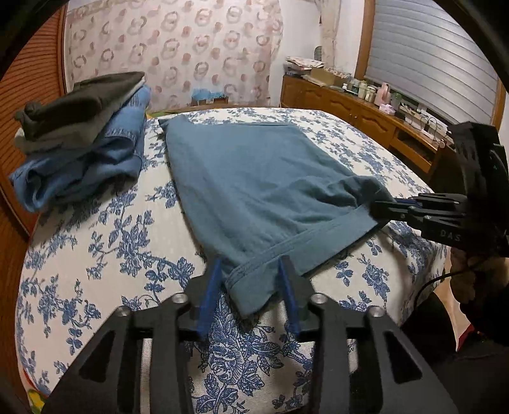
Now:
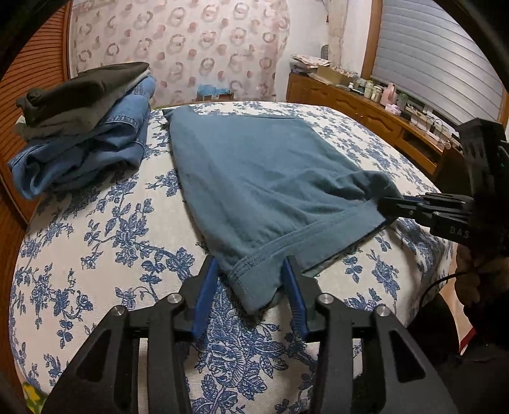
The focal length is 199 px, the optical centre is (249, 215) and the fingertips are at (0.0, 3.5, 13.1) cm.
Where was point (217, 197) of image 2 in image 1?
[212, 207]
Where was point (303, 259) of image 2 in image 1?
[296, 265]
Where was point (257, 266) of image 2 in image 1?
[250, 274]
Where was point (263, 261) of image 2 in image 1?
[256, 270]
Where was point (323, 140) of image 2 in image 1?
[315, 146]
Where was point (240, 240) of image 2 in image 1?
[234, 250]
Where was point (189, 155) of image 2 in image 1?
[184, 165]
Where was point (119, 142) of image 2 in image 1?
[117, 155]
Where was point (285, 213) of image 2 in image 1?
[277, 223]
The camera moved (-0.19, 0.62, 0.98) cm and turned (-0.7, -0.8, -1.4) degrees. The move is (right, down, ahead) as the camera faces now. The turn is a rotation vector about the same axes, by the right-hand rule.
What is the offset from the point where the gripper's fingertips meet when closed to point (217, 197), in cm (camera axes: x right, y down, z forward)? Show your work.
Match in image 1: (212, 207)
Lens distortion: small
Without the rotation = (212, 207) rotated by (0.7, 0.8, 1.4) degrees = (215, 204)
Disparity in y = 204 − 197 = 7 px, too small to triangulate
Depth ≈ 15.4 cm
Right of the camera = (x − centre x) × depth ÷ focal length = (217 − 249) × 15.4 ÷ 199 = -2.5 cm
Down from the camera = (y − centre y) × depth ÷ focal length = (197 − 215) × 15.4 ÷ 199 = -1.4 cm
From the fingertips = (right, down, depth) − fingertips = (-2.5, -1.4, 15.4) − (0.0, 3.5, 13.1) = (-2.5, -4.9, 2.3) cm
Between the fingers? no
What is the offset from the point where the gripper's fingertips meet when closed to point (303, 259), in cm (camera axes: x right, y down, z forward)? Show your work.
Match in image 1: (296, 265)
Lens distortion: small
Without the rotation = (296, 265) rotated by (0.7, 0.8, 1.4) degrees = (298, 264)
Disparity in x = 298 − 303 = -5 px, too small to triangulate
Depth ≈ 12.8 cm
Right of the camera = (x − centre x) × depth ÷ focal length = (303 − 249) × 12.8 ÷ 199 = 3.5 cm
Down from the camera = (y − centre y) × depth ÷ focal length = (259 − 215) × 12.8 ÷ 199 = 2.8 cm
From the fingertips = (right, down, depth) − fingertips = (3.5, 2.8, 12.8) − (0.0, 3.5, 13.1) = (3.5, -0.7, -0.3) cm
Between the fingers? maybe
